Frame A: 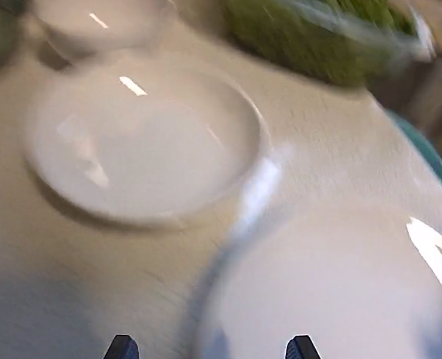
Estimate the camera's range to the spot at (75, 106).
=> Roughly 25.0 centimetres from the viewpoint.
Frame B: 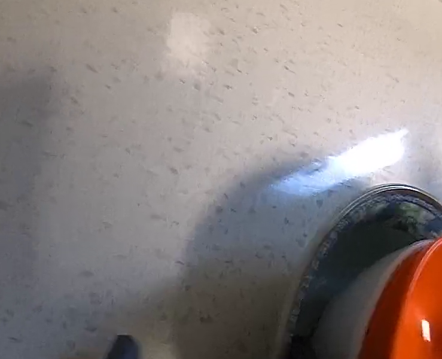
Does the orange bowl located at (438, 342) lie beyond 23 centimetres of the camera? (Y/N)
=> N.
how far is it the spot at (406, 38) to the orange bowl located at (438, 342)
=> ~23.8 centimetres
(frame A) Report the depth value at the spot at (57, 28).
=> About 24.4 centimetres.
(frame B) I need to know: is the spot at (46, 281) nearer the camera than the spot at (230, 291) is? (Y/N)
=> Y.
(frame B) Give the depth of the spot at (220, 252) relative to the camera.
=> Its depth is about 14.7 centimetres.
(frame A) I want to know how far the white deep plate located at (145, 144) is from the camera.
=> Looks like 23.9 centimetres.
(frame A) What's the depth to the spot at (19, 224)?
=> 18.6 centimetres.
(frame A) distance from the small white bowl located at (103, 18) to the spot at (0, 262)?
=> roughly 26.3 centimetres
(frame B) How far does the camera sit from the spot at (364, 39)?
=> Approximately 23.6 centimetres.
